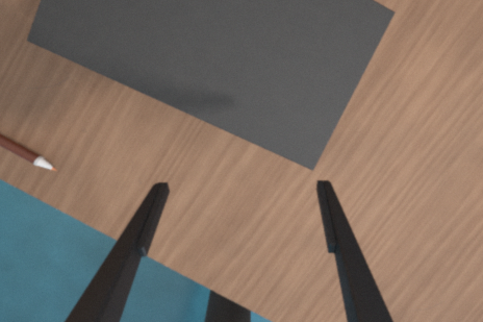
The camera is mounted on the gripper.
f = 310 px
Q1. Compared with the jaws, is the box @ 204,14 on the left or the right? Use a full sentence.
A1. For alignment with the box @ 204,14, the direction of travel is left.

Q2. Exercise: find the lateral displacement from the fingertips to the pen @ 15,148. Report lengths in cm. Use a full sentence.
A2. The left-right offset of the pen @ 15,148 with respect to the end effector is 17.4 centimetres left.

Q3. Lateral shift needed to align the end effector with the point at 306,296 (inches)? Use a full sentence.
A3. The lateral offset of the point at 306,296 from the gripper fingertips is 1.7 inches right.

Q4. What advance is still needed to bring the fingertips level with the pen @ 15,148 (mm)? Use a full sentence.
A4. Along the tool axis, the pen @ 15,148 sits beyond the tool tip by 94 millimetres.

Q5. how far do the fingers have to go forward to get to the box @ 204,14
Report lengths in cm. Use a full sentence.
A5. The gripper's remaining advance to be level with the box @ 204,14 is 8.5 centimetres.

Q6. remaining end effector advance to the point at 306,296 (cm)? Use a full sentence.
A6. The forward distance from the fingertips along the approach axis to the point at 306,296 is 5.5 centimetres.

